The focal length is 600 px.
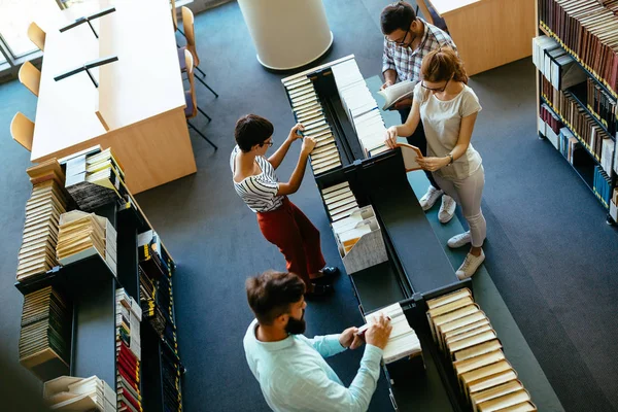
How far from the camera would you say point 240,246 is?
212 inches

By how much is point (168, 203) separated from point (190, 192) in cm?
24

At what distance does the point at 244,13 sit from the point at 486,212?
11.9 ft

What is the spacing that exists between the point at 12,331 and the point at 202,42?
461cm

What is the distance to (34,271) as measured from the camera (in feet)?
12.6

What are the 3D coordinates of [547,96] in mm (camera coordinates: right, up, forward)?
(2004, 922, 5023)

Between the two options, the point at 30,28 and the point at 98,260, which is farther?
the point at 30,28

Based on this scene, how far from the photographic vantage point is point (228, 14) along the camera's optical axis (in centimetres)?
862

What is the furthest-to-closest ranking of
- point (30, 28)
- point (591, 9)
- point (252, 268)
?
point (30, 28) > point (252, 268) > point (591, 9)

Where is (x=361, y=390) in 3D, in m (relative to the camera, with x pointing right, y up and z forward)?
(0.23, -0.82, 2.65)

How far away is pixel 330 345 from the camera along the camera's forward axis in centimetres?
299

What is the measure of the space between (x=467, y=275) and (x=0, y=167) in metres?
5.80

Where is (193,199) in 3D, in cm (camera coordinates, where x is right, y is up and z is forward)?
(-117, 7, 601)

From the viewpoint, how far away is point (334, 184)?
12.1 feet

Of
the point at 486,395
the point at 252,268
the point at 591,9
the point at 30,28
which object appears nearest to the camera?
the point at 486,395

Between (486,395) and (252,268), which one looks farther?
(252,268)

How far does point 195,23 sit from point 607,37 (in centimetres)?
621

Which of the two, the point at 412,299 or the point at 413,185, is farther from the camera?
the point at 413,185

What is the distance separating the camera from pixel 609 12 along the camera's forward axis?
3.96 metres

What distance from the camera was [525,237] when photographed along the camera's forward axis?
4.62 meters

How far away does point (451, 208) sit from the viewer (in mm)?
4812

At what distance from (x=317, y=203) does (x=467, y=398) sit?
10.0 feet

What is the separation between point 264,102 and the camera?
6848 mm
